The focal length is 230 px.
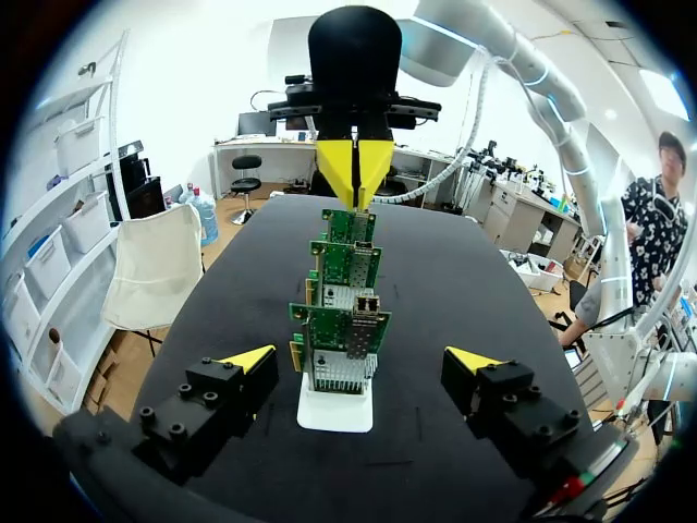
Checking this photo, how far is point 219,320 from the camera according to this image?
0.284 meters

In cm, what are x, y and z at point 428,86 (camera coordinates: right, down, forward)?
(87.7, -227.1, 213.5)

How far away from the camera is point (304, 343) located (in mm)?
157

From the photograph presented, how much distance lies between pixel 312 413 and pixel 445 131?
124.91 inches

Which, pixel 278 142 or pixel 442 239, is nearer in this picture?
pixel 442 239

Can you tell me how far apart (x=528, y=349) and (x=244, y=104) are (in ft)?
11.907

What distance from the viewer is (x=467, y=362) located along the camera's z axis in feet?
0.272

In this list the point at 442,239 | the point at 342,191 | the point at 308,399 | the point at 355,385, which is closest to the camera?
the point at 342,191

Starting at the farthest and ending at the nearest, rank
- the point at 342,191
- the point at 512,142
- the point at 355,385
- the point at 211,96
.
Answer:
the point at 512,142, the point at 211,96, the point at 355,385, the point at 342,191

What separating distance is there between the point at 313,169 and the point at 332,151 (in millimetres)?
3000

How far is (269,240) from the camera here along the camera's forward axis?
47.0cm

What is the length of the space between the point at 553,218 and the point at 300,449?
2713 mm

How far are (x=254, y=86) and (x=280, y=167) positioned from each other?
1307 mm

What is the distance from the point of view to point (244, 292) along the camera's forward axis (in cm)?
33.8

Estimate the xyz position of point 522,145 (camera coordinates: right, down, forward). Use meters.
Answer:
(2.301, -1.708, 2.283)

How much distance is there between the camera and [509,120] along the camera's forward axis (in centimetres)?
214.9

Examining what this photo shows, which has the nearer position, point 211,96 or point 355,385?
point 355,385

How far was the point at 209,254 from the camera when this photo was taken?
1581 millimetres

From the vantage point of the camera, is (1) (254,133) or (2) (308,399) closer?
(2) (308,399)

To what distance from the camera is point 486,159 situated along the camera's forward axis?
173.1 centimetres

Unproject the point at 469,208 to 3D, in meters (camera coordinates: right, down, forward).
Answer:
(1.268, -0.662, 2.348)

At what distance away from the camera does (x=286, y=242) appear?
471mm

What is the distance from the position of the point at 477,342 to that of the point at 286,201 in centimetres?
62.2
